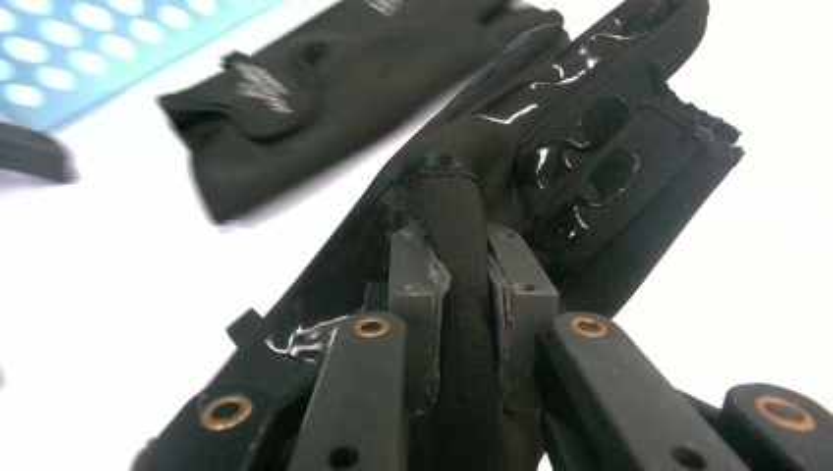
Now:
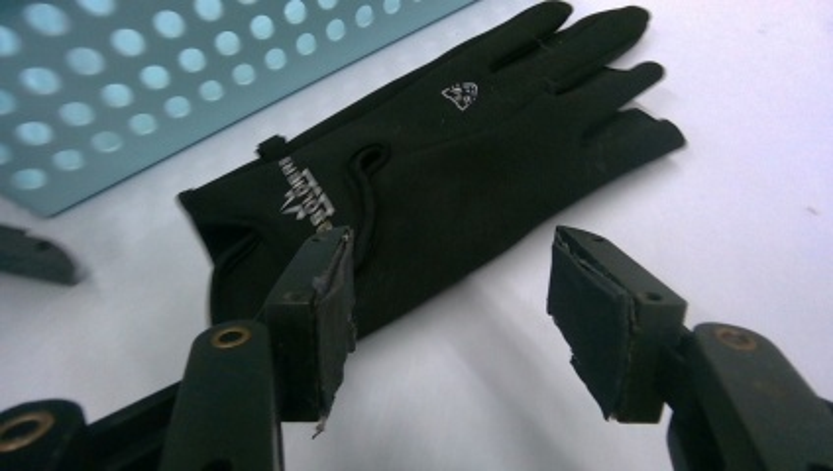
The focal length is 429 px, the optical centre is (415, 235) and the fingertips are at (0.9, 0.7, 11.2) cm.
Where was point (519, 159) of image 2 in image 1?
[434, 44]
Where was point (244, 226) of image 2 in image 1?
[212, 111]
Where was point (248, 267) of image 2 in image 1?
[219, 138]
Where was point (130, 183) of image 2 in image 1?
[113, 100]
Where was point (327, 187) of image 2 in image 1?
[280, 78]
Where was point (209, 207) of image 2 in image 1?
[183, 102]
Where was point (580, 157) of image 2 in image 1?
[478, 36]
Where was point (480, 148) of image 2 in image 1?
[402, 38]
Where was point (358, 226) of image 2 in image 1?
[306, 97]
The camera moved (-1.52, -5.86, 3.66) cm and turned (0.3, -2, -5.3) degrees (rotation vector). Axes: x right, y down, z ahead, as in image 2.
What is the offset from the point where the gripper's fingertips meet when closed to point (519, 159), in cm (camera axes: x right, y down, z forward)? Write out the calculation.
Same point in image 1: (434, 44)
Lens distortion: small
Without the rotation = (434, 44) rotated by (-0.3, 2, 5.3) degrees = (466, 49)
Parallax in y = 49 − 159 = -110 px
Pixels from centre = 49 − 235 = -186 px
Depth = (focal length × move down − pixels from centre × move ahead) ÷ parallax = (429 × (-5.86) − (-186) × 3.66) ÷ (-110) = (-2513.94 − (-680.76)) ÷ (-110) = -1833.18 ÷ (-110) = 16.7 cm
Right of the camera = (x − centre x) × depth ÷ focal length = (519 − 415) × 16.7 ÷ 429 = 4.0 cm
Down from the camera = (y − centre y) × depth ÷ focal length = (159 − 235) × 16.7 ÷ 429 = -3.0 cm
Offset = (right, down, depth) − fingertips = (4.0, -3.0, 16.7) − (0.9, 0.7, 11.2) = (3.1, -3.7, 5.5) cm
Is that point where the fingertips would close? no
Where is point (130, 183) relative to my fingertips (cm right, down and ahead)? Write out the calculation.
Same point in image 1: (113, 100)
Lens distortion: small
Without the rotation = (113, 100) rotated by (-0.3, 2, 5.3) degrees = (149, 80)
Parallax in y = 80 − 183 = -103 px
Pixels from centre = 80 − 235 = -155 px
Depth = (focal length × move down − pixels from centre × move ahead) ÷ parallax = (429 × (-5.86) − (-155) × 3.66) ÷ (-103) = (-2513.94 − (-567.3)) ÷ (-103) = -1946.64 ÷ (-103) = 18.9 cm
Right of the camera = (x − centre x) × depth ÷ focal length = (130 − 415) × 18.9 ÷ 429 = -12.6 cm
Down from the camera = (y − centre y) × depth ÷ focal length = (183 − 235) × 18.9 ÷ 429 = -2.3 cm
Offset = (right, down, depth) − fingertips = (-12.6, -2.3, 18.9) − (0.9, 0.7, 11.2) = (-13.5, -3.0, 7.7) cm
Is that point where the fingertips would close? no
